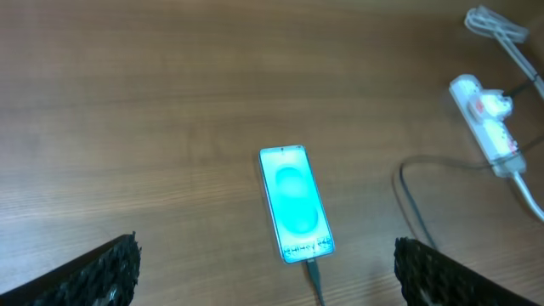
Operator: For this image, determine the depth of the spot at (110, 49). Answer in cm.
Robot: 38.6 centimeters.
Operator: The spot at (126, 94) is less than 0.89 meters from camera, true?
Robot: Yes.
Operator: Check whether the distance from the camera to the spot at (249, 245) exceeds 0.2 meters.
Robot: Yes.
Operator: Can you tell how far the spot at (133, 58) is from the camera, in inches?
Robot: 15.4 inches.
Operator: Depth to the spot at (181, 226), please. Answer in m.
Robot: 0.311 meters.
